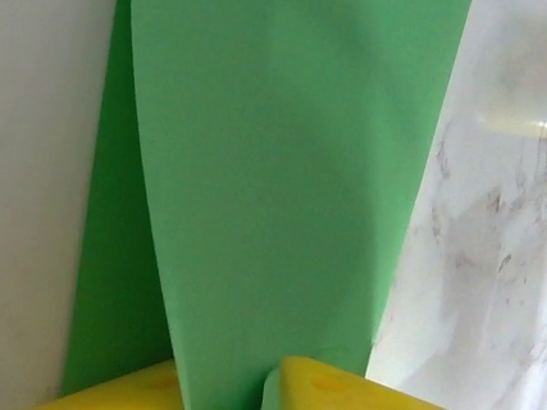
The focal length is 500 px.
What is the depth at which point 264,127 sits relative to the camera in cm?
9.2

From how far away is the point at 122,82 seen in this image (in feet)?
0.23

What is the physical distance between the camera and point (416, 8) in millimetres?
123

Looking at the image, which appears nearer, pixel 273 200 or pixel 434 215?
pixel 273 200

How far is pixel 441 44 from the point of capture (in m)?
0.14

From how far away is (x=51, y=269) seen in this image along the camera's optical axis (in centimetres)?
6.8

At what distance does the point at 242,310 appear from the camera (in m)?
0.10

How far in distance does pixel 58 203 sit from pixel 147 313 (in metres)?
0.03

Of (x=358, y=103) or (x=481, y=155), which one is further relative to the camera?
(x=481, y=155)

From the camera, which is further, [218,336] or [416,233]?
[416,233]

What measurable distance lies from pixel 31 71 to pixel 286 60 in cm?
4.6

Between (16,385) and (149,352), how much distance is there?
2.3 cm

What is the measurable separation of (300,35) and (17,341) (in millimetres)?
70

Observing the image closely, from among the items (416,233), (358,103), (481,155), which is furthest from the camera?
(481,155)

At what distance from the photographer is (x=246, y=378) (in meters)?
0.10

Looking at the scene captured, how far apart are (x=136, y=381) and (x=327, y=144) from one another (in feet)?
0.20

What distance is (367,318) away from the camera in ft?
0.46

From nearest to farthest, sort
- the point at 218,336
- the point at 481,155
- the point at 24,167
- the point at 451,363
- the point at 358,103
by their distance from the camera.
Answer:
the point at 24,167 → the point at 218,336 → the point at 358,103 → the point at 481,155 → the point at 451,363

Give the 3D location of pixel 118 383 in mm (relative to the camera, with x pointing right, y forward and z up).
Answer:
(-24, 75, -28)

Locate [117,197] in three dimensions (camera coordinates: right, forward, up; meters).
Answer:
(-0.023, 0.074, 0.001)

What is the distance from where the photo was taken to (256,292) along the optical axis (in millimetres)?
98

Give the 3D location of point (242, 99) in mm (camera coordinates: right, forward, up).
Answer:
(-5, 86, 18)
